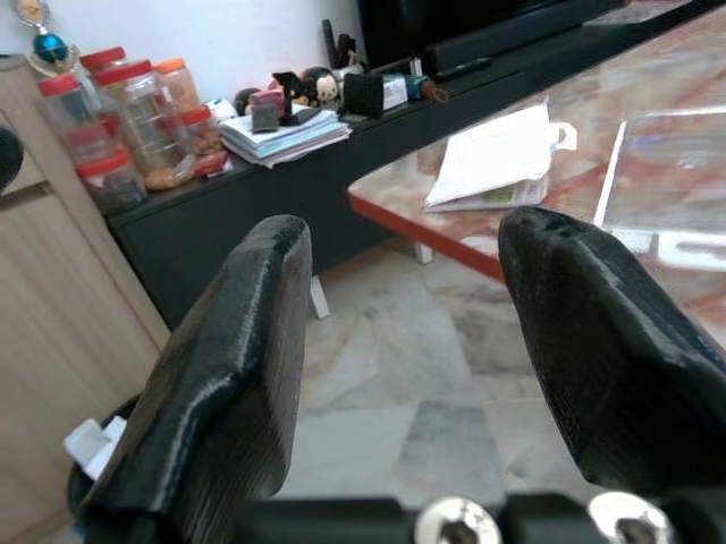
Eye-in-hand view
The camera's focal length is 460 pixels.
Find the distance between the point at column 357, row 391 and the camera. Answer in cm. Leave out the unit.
116.9

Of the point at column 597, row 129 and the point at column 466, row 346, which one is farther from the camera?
point at column 466, row 346

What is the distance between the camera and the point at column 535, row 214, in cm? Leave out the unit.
9.0

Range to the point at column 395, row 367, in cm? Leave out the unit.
121.0

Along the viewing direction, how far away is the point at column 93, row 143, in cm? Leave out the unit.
93.8

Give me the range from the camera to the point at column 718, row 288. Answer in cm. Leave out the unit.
21.2

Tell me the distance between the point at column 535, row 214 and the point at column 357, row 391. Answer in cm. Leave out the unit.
113.1

